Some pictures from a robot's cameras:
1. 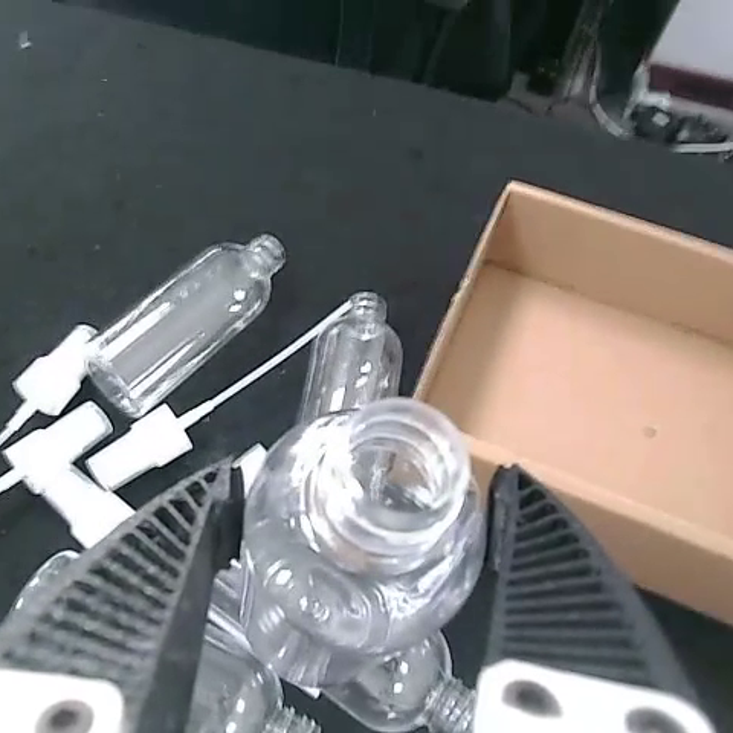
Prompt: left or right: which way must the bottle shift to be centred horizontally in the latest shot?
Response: right

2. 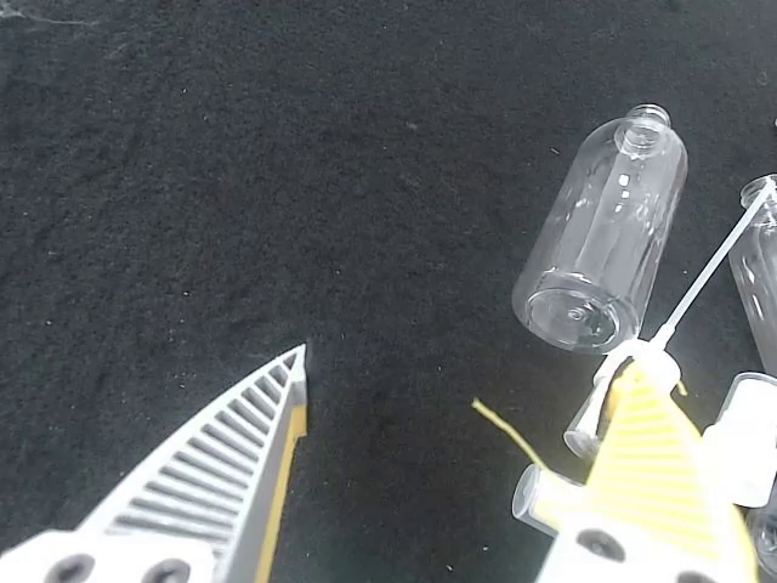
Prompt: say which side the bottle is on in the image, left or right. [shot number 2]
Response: right

